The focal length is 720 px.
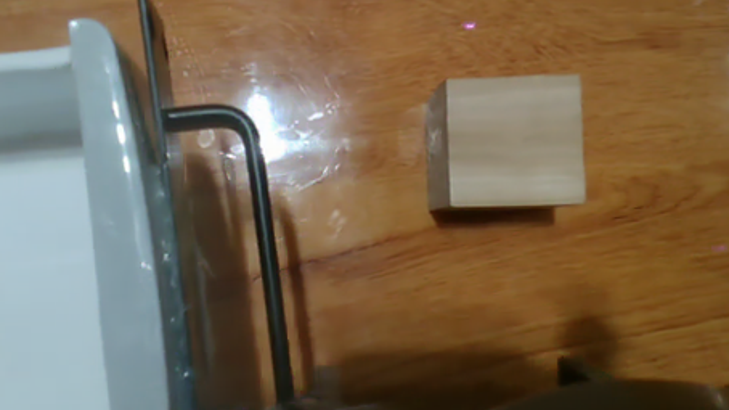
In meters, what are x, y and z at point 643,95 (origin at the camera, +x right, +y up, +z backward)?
(0.147, 0.058, -0.396)

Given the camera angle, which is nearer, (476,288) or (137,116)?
(137,116)

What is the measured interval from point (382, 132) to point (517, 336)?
0.128 meters

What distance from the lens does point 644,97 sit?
0.396 metres

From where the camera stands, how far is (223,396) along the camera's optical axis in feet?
1.209

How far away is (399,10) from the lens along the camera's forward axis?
385 millimetres

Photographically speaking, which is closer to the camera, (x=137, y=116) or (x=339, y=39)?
(x=137, y=116)

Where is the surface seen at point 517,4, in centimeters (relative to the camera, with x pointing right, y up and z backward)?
(8.1, 10.6, -39.2)

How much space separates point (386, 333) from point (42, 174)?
0.190 metres

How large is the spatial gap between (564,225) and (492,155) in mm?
85

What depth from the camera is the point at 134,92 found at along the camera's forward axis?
0.195 metres

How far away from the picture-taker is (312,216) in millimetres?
376

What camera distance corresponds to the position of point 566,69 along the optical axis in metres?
0.393

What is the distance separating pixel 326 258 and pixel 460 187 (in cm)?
8.8

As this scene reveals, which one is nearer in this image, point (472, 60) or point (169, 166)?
point (169, 166)

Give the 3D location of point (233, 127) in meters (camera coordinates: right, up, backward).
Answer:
(-0.039, 0.023, -0.215)

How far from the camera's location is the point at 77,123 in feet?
0.815

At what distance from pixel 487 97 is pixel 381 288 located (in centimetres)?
11.4

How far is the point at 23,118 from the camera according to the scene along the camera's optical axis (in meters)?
0.232

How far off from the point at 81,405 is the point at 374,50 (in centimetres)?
22.5

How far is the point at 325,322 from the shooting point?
0.375 meters
